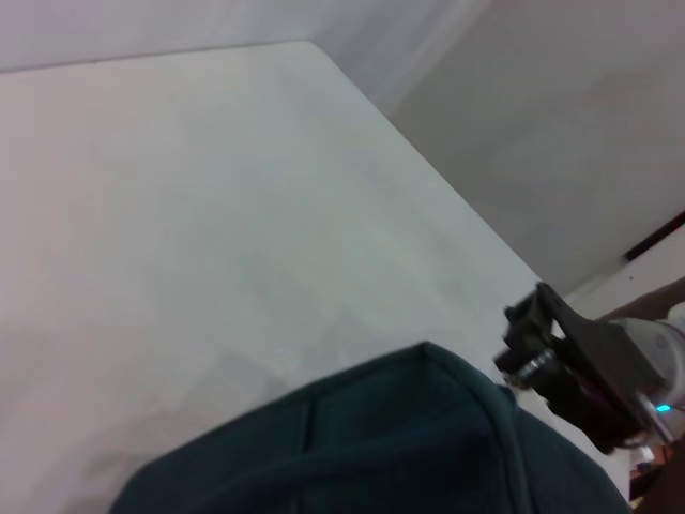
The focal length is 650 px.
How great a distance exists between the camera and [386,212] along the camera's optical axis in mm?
676

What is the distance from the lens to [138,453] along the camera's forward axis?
335 millimetres

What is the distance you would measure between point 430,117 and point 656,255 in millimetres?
638

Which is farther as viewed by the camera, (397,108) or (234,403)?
(397,108)

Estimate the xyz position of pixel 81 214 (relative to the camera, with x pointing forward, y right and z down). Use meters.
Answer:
(0.404, -0.156, -0.028)

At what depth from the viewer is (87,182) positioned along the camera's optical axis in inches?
16.60

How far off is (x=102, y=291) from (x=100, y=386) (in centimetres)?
6.1

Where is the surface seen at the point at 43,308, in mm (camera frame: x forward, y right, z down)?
(348, -155, 26)

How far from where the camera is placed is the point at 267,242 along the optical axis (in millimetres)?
512

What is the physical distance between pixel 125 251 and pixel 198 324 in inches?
2.55

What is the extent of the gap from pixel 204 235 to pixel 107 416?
0.166 metres

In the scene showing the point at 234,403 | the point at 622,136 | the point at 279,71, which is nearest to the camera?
the point at 234,403

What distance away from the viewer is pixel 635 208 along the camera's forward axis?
1555 mm

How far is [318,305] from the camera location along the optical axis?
0.506 metres

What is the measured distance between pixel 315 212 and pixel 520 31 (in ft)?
3.492

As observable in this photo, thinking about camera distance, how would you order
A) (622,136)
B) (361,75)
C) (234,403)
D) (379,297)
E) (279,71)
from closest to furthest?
(234,403) < (379,297) < (279,71) < (361,75) < (622,136)

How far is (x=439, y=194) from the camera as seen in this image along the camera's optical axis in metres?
0.790

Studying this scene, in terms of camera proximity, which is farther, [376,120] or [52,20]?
[376,120]

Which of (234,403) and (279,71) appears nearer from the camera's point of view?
(234,403)

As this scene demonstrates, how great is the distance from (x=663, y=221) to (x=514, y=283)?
3.191 ft

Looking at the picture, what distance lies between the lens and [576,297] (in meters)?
1.724

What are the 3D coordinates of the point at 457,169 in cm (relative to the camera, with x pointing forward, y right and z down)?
(163.9, 30.6, -22.8)

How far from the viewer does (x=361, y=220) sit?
2.072ft
